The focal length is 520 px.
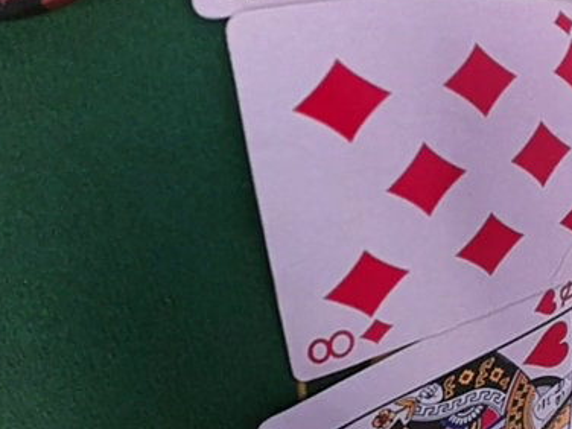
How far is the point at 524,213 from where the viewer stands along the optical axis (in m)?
0.10

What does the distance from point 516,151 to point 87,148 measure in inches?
2.99

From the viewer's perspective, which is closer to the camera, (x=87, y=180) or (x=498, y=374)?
(x=87, y=180)

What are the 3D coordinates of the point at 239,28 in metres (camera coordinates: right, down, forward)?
(-0.007, -0.027, 0.073)

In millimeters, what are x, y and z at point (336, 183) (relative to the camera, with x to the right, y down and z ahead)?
(8, -5, 83)

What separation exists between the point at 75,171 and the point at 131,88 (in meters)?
0.01

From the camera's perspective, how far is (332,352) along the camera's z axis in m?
0.09

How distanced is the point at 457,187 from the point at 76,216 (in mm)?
64

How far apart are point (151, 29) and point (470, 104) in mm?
56

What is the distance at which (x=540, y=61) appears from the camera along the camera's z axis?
0.297 ft

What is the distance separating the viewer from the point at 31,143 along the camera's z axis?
67 mm

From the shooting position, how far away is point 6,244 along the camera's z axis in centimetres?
6.9

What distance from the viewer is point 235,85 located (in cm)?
7.5

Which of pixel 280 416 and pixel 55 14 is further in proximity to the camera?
pixel 280 416

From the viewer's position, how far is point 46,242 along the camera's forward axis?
0.231ft

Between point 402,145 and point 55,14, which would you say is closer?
point 55,14

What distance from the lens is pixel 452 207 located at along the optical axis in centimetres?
9.1

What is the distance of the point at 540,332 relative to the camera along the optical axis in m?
0.11

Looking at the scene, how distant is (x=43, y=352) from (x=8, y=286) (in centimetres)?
1.2

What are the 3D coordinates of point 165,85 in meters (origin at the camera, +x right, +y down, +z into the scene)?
(-0.017, -0.018, 0.072)

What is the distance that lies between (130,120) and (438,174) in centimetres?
5.2
